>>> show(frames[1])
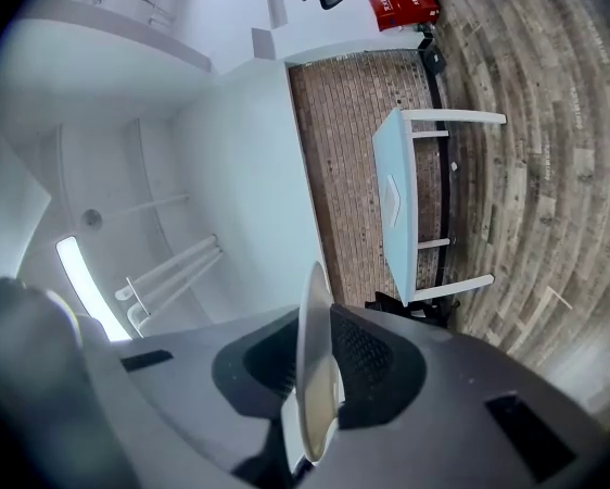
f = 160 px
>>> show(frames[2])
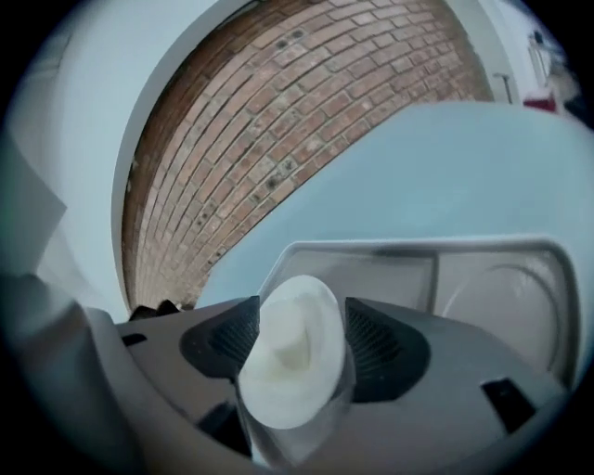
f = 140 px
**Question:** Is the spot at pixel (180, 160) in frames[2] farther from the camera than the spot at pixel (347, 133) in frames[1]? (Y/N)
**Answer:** N

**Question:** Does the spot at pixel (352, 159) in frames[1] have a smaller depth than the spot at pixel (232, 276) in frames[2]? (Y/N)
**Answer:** N

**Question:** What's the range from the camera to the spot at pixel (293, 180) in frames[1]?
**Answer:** 1.56 meters

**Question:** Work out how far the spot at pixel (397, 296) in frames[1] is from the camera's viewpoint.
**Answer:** 1.98 meters

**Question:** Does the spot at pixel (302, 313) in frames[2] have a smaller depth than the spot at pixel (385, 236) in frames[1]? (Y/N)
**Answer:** Y

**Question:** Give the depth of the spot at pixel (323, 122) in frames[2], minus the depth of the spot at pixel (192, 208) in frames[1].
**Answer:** -1.62 meters

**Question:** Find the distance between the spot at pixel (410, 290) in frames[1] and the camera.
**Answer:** 0.99 meters

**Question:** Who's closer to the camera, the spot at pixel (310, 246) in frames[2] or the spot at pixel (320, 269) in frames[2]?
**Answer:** the spot at pixel (320, 269) in frames[2]

